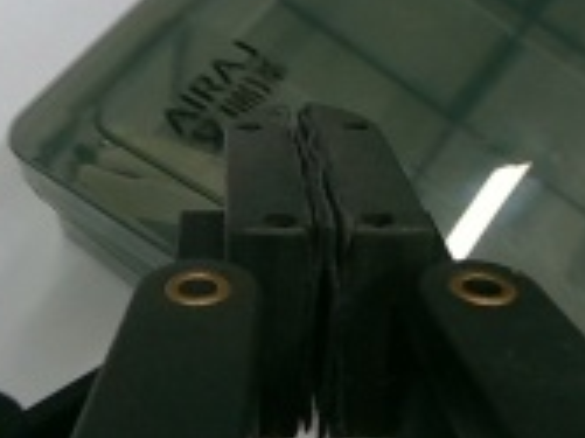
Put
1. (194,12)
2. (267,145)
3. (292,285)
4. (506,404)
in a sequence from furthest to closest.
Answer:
(194,12) → (267,145) → (292,285) → (506,404)

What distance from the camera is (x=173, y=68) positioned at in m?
0.166

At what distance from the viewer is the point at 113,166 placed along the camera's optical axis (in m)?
0.151

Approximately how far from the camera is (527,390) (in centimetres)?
6.5

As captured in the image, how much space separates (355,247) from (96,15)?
0.154 meters

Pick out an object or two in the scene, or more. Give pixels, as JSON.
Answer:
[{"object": "box", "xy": [583, 47]}]

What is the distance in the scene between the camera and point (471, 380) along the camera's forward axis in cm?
6.7

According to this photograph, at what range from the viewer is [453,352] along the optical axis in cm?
7.1

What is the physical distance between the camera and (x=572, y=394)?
6.5 cm

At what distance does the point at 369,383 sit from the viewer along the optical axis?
0.088 metres

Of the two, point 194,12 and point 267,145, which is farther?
point 194,12

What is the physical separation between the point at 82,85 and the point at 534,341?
11.1cm

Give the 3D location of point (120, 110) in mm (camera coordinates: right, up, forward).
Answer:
(-36, 23, 157)

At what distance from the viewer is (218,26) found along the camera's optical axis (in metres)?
0.175

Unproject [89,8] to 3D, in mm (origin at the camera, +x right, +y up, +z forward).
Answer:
(-58, 60, 213)

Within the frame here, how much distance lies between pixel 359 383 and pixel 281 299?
0.013 metres

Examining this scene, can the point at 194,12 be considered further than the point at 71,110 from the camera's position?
Yes
